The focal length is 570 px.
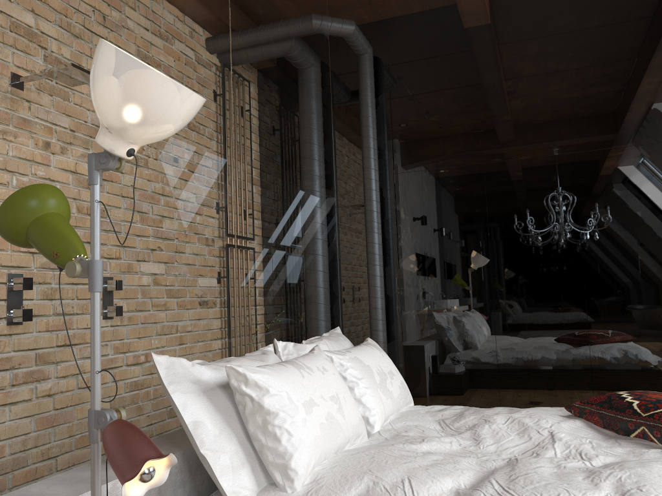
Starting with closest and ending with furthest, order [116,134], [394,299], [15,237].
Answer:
1. [116,134]
2. [15,237]
3. [394,299]

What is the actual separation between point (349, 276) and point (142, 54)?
3.06 meters

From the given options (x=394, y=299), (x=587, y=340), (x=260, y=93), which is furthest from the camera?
(x=394, y=299)

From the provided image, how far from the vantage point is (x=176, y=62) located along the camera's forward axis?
2.33 metres

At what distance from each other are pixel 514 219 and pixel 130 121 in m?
3.71

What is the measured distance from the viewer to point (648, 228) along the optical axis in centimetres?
413

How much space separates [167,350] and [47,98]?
969 millimetres

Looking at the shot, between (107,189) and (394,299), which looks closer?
(107,189)

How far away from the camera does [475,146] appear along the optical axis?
4.61 meters

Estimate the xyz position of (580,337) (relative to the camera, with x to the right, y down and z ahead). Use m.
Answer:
(1.84, 0.66, 4.24)

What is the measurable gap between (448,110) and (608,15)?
4.40 ft

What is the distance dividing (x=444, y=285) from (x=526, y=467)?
2849 millimetres

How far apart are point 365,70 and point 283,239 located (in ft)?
7.11

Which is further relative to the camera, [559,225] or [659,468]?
[559,225]

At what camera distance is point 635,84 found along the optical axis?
167 inches

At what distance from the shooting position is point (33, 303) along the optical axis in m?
1.60

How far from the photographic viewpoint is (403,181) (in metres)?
4.80

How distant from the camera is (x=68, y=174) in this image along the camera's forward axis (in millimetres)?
1752

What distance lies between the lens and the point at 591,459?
197cm

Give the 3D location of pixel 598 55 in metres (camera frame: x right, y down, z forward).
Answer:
(2.02, -1.46, 4.33)

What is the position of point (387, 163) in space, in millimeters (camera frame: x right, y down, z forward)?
(479, -714, 4854)

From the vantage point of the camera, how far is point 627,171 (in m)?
4.21

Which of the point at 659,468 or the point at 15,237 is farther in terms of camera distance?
the point at 659,468
